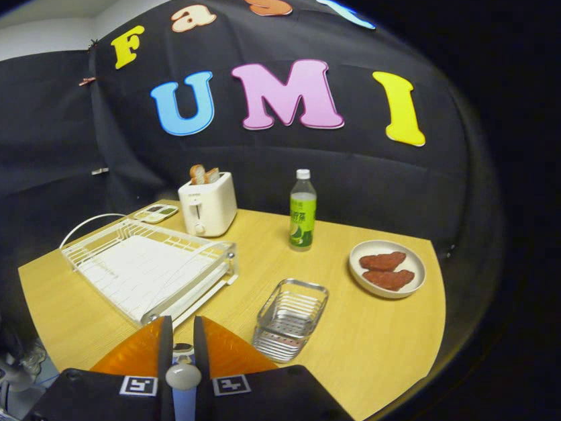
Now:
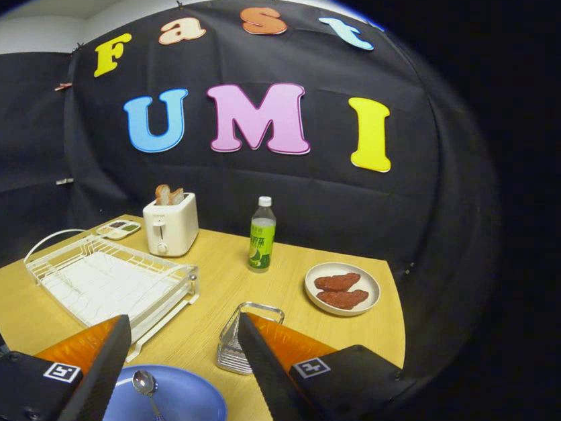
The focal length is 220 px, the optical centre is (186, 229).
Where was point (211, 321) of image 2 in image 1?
[250, 303]
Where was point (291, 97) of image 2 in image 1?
[316, 72]
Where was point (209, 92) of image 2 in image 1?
[234, 72]
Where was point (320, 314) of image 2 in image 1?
[365, 296]
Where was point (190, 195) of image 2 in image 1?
[226, 174]
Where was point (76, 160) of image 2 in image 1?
[110, 150]
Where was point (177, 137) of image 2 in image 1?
[208, 119]
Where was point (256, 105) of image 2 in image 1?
[283, 82]
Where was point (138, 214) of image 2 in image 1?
[175, 197]
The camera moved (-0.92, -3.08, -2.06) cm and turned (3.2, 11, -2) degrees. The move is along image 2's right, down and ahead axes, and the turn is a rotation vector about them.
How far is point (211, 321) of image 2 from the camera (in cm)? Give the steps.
Same point in image 1: (250, 303)
Lens distortion: too large to triangulate
Estimated depth ≈ 39.8 cm
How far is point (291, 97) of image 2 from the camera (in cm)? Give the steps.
Same point in image 1: (316, 72)
Lens distortion: too large to triangulate
Estimated depth ≈ 53.2 cm
